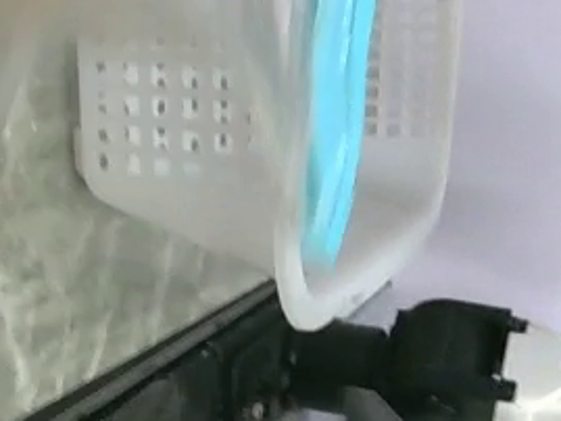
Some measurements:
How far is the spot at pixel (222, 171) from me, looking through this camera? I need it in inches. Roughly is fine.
12in
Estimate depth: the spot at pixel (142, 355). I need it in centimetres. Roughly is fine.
38cm
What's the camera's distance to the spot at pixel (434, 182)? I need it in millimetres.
480mm
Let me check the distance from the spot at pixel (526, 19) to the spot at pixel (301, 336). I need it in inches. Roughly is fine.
15in
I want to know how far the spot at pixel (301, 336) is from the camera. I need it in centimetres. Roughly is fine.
53cm
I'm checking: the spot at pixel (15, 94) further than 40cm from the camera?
no
